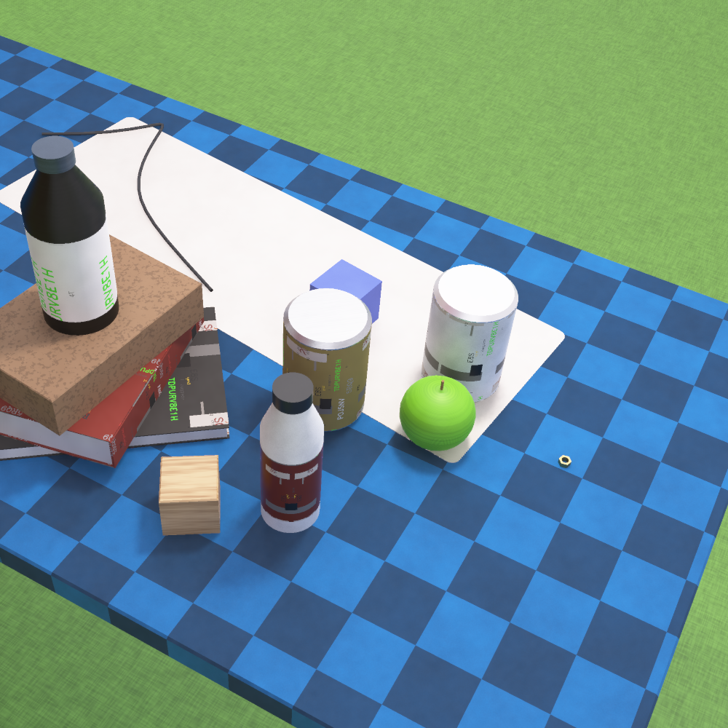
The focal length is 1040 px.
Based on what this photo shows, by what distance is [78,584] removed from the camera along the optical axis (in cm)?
79.8

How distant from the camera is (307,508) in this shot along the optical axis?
2.716ft

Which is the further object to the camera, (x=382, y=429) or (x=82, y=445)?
(x=382, y=429)

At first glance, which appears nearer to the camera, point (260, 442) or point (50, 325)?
point (260, 442)

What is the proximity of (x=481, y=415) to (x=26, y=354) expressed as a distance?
0.40m

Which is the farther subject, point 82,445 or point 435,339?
point 435,339

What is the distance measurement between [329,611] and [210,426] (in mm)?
199

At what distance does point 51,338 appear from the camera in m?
0.85

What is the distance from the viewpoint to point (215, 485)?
2.677 feet

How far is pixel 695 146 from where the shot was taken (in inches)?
104.27

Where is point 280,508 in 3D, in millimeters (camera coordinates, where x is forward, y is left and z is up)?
(822, 66, -114)

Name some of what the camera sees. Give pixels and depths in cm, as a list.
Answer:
- bottle (68, 242): 78.9 cm
- cube (189, 495): 80.8 cm

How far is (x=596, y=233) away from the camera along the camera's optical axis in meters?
2.37

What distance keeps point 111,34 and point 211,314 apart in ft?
6.96

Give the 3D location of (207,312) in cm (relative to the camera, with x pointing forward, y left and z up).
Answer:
(99.6, 15.0, 4.9)

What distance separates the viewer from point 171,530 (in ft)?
2.72

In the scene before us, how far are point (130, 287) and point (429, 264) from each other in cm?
33.3

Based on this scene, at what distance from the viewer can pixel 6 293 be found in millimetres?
1019
